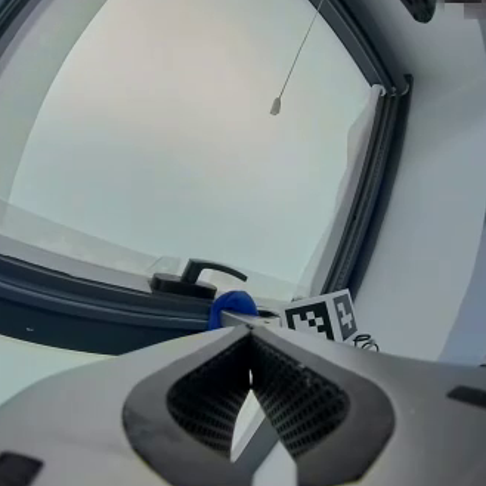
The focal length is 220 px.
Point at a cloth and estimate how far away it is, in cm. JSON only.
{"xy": [234, 307], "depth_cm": 33.8}
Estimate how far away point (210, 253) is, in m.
0.405
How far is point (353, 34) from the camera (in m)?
0.448
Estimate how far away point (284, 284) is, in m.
0.534
